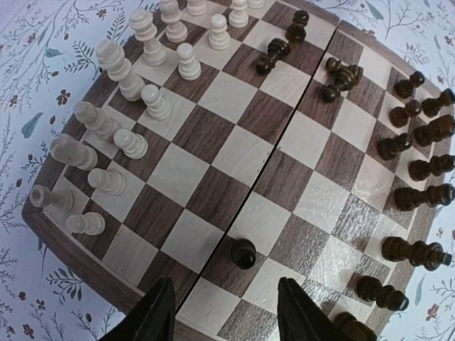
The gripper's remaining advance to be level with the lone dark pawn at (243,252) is 3.1 centimetres.
